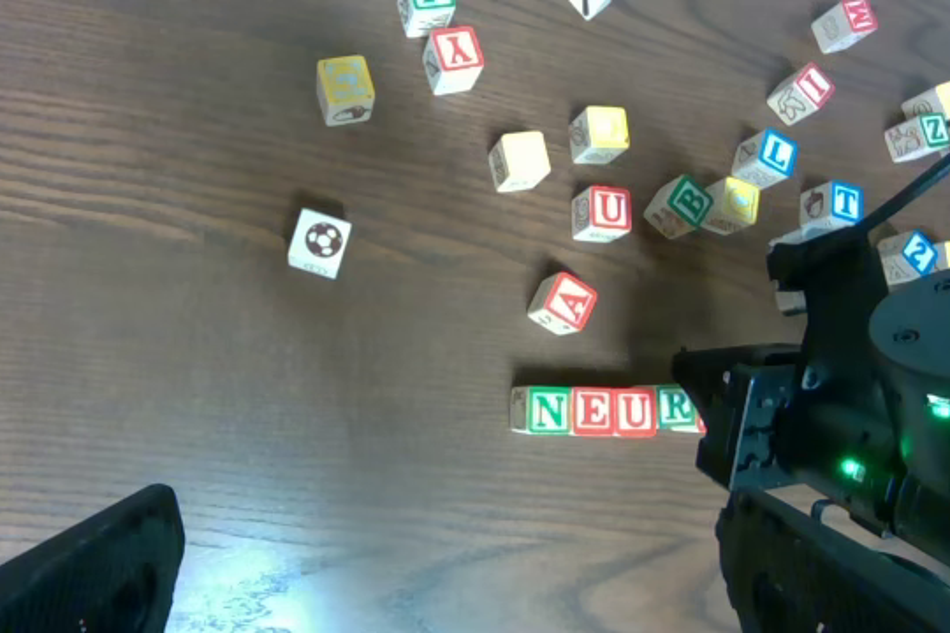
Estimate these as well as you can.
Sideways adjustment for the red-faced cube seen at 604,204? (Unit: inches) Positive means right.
4.2
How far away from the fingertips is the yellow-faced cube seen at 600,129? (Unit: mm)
360
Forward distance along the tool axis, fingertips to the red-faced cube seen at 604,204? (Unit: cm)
31.3
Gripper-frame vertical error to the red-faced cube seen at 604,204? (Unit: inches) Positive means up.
-1.2
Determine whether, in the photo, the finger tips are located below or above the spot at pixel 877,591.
above
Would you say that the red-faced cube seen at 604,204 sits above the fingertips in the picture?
yes
